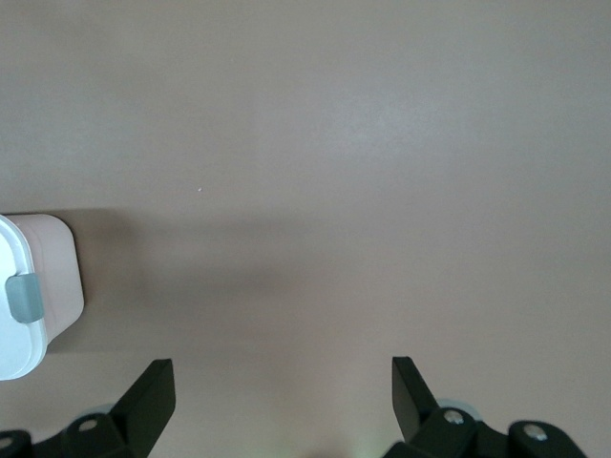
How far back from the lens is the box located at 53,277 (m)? 0.546 m.
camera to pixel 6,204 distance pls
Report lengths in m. 0.616 m.
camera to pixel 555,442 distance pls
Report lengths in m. 0.091 m.
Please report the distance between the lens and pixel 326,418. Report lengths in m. 0.668 m.
